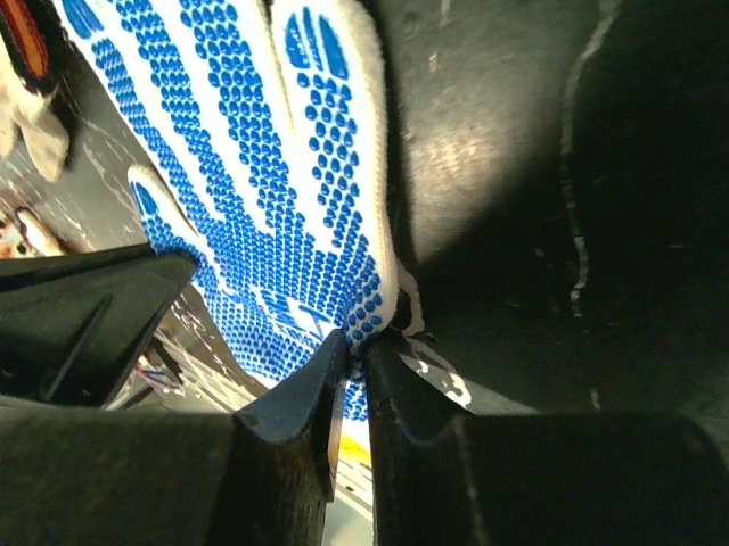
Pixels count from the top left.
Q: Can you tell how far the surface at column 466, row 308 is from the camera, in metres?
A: 0.111 metres
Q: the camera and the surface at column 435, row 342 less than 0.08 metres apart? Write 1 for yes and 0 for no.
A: 0
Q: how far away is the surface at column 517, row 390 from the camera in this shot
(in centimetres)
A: 11.9 centimetres
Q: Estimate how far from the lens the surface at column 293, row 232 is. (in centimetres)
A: 12.6 centimetres
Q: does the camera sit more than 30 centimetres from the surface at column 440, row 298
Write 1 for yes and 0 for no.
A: 0
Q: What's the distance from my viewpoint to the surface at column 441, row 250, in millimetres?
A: 103 millimetres
